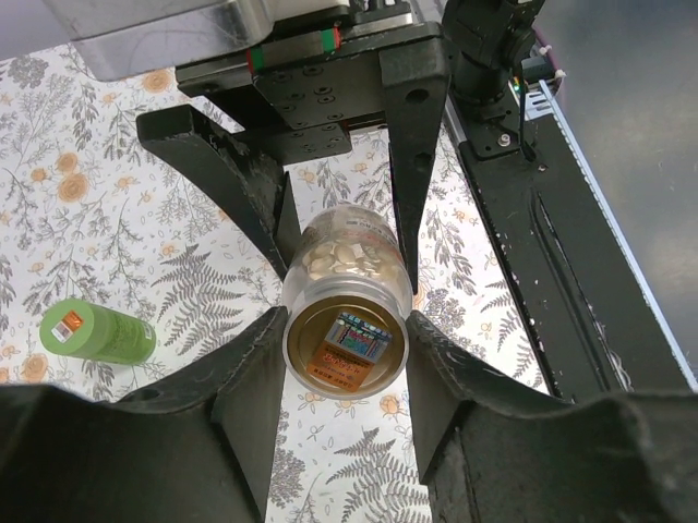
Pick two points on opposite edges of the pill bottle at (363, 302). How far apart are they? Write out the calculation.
Real span ≈ 4.6 cm
Edges: (283, 302), (411, 302)
Apparent span = 411 - 283 = 128 px
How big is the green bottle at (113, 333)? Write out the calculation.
Real span ≈ 11.0 cm
Edges: (41, 322), (154, 340)
Apparent span = √((154 - 41)² + (340 - 322)²) = 114 px
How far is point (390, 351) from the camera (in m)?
0.13
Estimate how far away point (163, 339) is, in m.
0.46
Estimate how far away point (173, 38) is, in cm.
8.6
